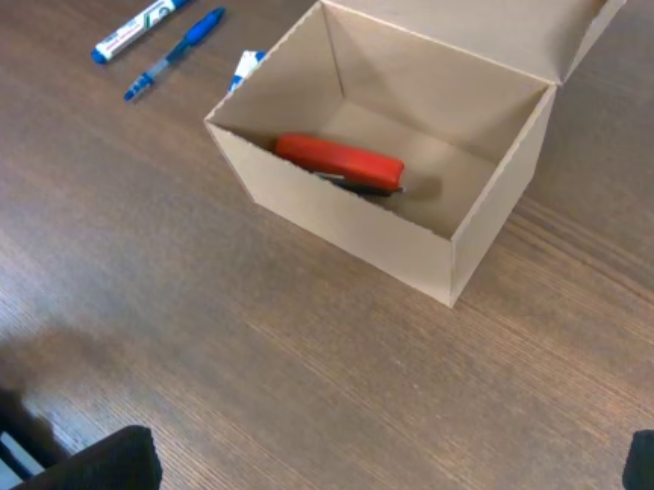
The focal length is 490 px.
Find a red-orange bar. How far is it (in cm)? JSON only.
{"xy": [370, 168], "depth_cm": 37.8}
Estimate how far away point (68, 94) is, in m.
0.496
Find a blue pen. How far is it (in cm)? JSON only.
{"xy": [202, 29], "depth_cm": 50.3}
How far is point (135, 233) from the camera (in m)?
0.417
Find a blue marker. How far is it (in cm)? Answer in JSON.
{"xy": [144, 21], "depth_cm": 51.1}
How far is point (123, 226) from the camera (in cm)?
42.1
